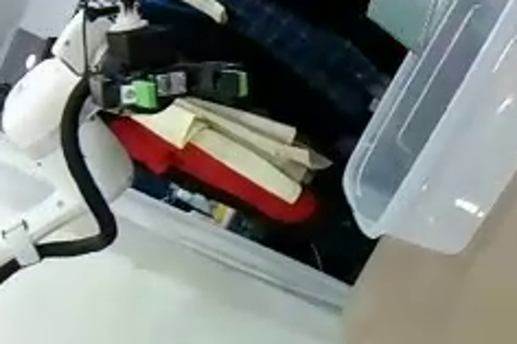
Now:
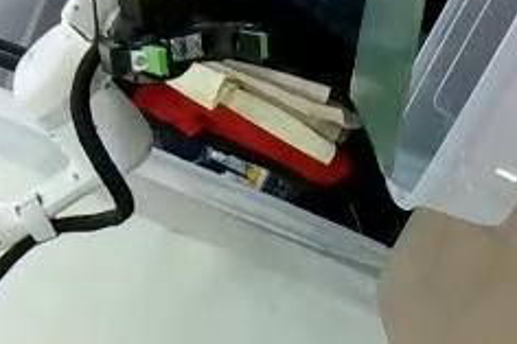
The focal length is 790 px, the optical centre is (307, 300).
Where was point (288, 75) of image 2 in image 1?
[256, 116]
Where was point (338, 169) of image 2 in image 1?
[303, 208]
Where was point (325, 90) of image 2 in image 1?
[291, 131]
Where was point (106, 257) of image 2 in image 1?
[75, 288]
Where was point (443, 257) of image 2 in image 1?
[407, 284]
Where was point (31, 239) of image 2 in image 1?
[15, 263]
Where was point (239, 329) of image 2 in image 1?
out of view
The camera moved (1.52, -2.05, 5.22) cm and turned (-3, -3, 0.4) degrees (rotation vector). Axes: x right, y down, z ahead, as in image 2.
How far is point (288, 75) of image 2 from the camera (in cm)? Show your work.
Same point in image 1: (256, 116)
Lens distortion: too large to triangulate
Depth ~ 190.4 cm
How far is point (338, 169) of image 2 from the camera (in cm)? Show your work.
Same point in image 1: (303, 208)
Lens distortion: small
With the camera's turn undone = (303, 208) rotated by (3, 3, -0.4) degrees = (344, 166)
Parallax in x = 344 - 338 = 6 px, too small to triangulate
Depth ~ 209.6 cm
